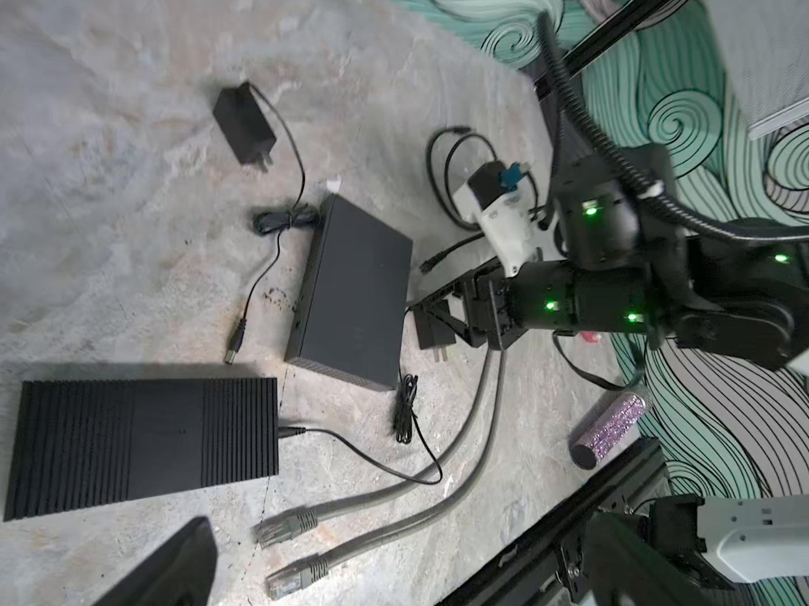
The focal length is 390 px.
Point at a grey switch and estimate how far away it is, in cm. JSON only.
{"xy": [353, 290], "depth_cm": 35.9}
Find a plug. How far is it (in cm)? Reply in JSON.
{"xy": [292, 431], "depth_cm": 29.8}
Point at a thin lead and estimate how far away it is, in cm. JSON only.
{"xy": [335, 434], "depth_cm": 33.3}
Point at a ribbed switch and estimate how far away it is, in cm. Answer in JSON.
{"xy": [138, 444], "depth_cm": 23.1}
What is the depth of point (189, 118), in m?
0.329
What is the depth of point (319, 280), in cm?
33.7
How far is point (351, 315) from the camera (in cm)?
35.0
